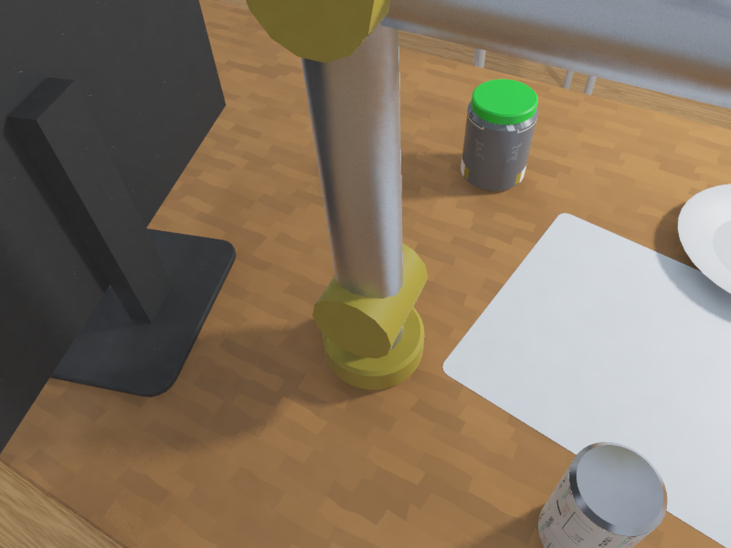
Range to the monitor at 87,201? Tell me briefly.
The camera is 506mm from the monitor at 87,201.
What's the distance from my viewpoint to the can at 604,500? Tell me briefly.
Approximately 395mm.
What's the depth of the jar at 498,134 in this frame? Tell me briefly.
The camera is 697mm from the jar at 498,134.
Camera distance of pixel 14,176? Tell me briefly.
The depth is 456mm.
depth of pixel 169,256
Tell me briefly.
707mm from the camera.
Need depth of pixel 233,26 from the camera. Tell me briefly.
Estimated at 1089mm.
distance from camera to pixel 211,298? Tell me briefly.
About 663mm from the camera.
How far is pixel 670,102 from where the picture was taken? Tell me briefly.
Depth: 2325mm.
